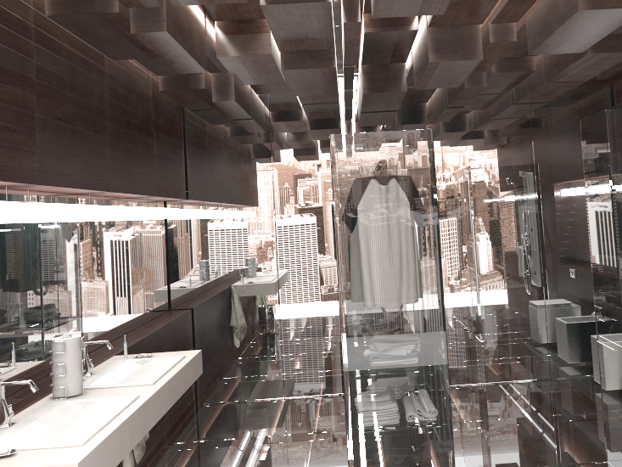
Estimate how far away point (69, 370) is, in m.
3.203
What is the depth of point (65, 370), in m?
3.204
